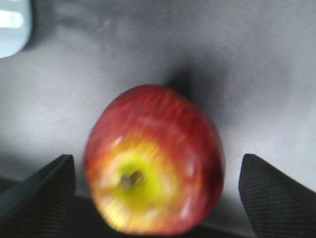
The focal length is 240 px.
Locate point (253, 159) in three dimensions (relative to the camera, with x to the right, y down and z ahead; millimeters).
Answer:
(42, 21, 111)

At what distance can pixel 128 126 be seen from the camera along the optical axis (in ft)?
0.356

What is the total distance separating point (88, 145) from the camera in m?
0.124

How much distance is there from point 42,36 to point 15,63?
32mm

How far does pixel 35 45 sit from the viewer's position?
0.187 m

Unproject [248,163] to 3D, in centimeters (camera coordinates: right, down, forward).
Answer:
(3.9, 2.2, 10.9)

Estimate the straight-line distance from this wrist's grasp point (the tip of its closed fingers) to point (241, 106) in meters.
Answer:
0.083

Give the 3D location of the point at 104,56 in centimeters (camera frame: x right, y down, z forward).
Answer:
(-4.1, -4.1, 18.2)

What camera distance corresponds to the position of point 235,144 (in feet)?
0.581

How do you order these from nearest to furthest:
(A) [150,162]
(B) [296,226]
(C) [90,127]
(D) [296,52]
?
(B) [296,226] < (A) [150,162] < (D) [296,52] < (C) [90,127]

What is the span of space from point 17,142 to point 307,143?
22.4 cm

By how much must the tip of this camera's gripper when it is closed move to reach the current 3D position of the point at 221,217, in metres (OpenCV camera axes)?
(0.047, 0.051, 0.071)

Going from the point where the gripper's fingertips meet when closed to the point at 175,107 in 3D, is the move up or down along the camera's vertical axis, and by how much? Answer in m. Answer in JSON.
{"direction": "up", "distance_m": 0.032}

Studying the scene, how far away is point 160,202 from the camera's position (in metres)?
0.108

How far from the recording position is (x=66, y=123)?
0.661 feet

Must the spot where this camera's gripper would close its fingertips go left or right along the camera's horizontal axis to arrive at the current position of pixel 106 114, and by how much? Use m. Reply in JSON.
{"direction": "left", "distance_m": 0.026}

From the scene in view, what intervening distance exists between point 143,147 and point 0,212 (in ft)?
0.175

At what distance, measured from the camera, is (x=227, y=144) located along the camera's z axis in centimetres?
17.7

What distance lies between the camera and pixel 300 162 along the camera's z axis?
170mm

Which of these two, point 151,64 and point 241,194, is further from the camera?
point 151,64

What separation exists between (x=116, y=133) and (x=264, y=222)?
0.222 feet

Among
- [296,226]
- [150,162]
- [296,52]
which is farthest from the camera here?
[296,52]

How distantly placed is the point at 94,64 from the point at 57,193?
113 millimetres

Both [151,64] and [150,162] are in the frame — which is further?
[151,64]

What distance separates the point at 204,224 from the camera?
19.6cm

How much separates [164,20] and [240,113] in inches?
3.24

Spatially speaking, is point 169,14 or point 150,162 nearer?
point 150,162
